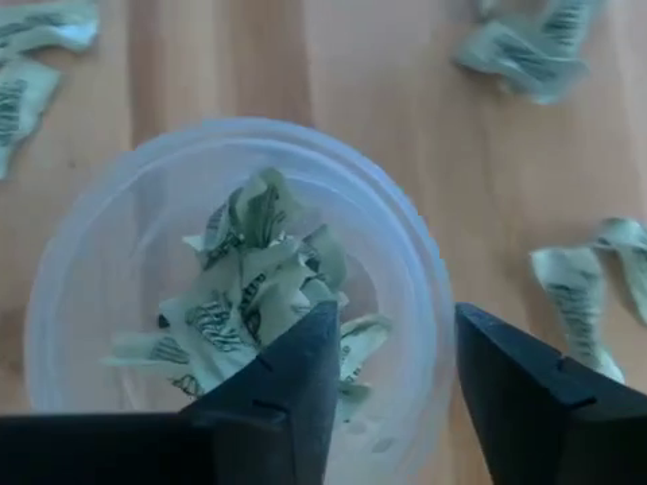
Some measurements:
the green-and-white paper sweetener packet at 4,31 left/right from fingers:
18.5 cm left.
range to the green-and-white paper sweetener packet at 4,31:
21.0 cm.
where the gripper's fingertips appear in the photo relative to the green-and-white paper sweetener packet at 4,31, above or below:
Below.
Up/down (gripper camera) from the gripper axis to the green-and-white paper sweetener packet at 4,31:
Up.
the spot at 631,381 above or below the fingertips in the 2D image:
Below.
